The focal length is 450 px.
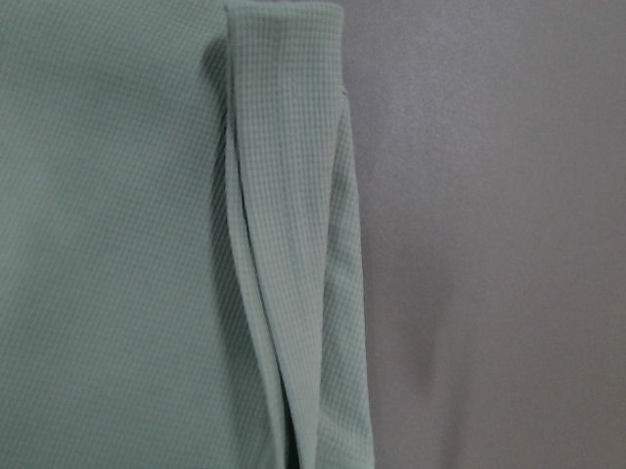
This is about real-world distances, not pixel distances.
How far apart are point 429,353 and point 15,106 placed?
0.606 ft

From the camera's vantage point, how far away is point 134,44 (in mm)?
170

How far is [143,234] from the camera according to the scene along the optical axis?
167 mm

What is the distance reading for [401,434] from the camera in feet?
0.587

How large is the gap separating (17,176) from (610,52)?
0.860 ft

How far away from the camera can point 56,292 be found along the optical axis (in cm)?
16.0

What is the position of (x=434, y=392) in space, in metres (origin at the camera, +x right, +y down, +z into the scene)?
(0.049, 0.065, 0.183)

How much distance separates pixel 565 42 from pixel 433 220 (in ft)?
0.357

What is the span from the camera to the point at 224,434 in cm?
16.5

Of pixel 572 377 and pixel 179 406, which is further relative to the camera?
pixel 572 377

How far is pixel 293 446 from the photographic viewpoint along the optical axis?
0.169 metres

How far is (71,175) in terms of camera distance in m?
0.166

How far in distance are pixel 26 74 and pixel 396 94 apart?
0.144 metres

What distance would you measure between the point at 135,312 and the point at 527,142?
179 millimetres

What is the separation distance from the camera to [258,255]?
0.163 metres

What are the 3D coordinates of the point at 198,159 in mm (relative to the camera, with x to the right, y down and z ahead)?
(-44, -28, 172)

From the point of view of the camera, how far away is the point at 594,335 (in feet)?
0.650

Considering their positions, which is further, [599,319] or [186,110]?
[599,319]

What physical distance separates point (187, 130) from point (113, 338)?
0.081m

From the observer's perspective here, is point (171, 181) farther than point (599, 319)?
No

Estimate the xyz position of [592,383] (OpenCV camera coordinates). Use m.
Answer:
(0.121, 0.065, 0.196)
